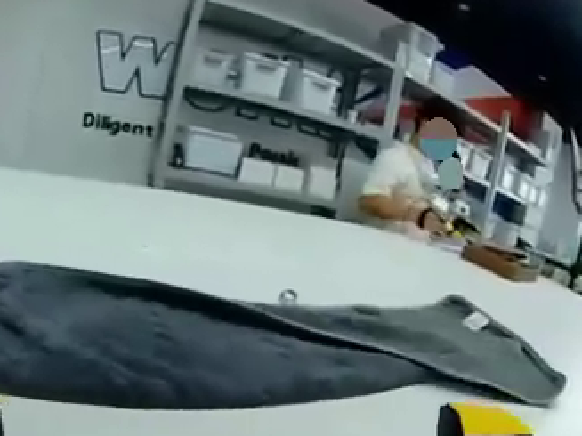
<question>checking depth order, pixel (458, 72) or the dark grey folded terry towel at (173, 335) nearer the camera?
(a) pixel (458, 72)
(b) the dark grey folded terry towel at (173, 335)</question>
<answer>b</answer>
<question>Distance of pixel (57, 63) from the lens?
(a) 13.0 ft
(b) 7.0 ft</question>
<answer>b</answer>
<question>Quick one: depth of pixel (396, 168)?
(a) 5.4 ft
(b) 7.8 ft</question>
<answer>a</answer>
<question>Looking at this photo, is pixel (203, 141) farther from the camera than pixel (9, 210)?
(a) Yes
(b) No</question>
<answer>a</answer>
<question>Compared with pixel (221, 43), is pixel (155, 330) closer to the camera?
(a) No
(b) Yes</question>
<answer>b</answer>
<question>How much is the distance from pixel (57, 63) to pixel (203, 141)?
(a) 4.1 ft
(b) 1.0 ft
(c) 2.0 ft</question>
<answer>a</answer>
